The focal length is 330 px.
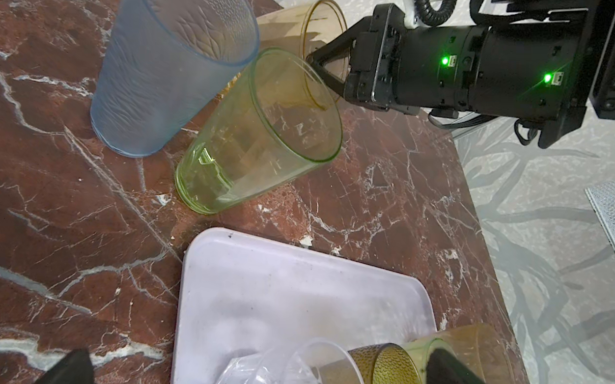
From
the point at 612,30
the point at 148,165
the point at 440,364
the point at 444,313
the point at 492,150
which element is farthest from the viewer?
the point at 492,150

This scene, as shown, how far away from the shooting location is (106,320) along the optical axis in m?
0.216

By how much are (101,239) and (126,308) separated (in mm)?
51

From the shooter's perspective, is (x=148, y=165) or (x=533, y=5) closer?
(x=533, y=5)

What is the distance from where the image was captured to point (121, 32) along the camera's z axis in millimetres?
176

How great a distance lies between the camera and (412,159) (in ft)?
2.242

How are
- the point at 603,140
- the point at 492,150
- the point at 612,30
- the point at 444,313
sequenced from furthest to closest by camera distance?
the point at 492,150, the point at 603,140, the point at 444,313, the point at 612,30

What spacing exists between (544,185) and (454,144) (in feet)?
0.655

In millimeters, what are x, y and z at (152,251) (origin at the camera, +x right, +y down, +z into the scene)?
(-127, 45, 254)

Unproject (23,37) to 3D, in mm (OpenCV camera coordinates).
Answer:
(-226, -116, 231)

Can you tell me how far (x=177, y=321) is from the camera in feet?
0.801

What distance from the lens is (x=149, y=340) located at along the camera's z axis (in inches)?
9.12

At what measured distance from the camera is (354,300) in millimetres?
410

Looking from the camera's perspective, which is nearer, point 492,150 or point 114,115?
point 114,115

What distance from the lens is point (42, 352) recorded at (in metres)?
0.185

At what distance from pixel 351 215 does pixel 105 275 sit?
320mm

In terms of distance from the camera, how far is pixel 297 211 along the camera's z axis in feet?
1.294

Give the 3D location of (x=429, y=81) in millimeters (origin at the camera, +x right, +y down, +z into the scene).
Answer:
(87, -76, 255)

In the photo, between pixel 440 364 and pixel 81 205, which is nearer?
pixel 440 364

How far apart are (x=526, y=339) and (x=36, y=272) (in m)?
0.875

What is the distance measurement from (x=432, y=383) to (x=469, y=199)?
79.5 centimetres

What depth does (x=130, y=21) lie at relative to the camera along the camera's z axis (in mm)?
167

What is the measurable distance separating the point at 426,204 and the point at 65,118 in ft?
1.923
